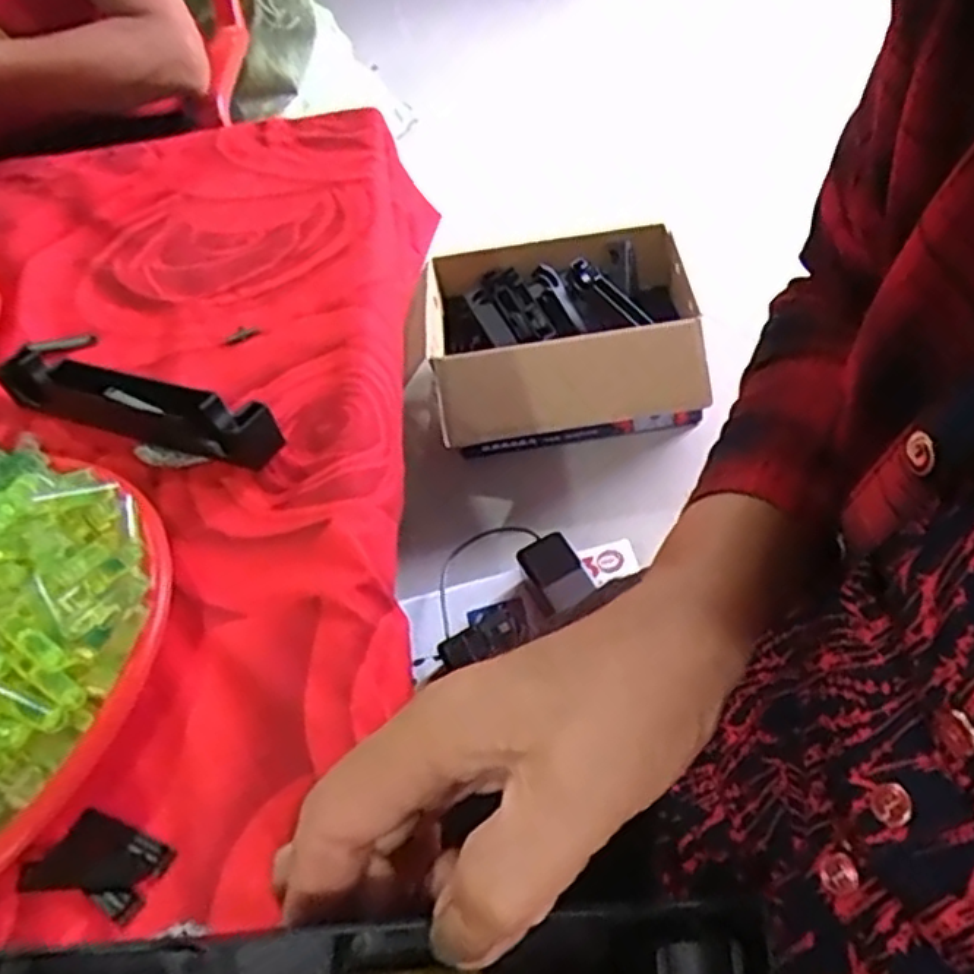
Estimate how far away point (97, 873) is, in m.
0.31
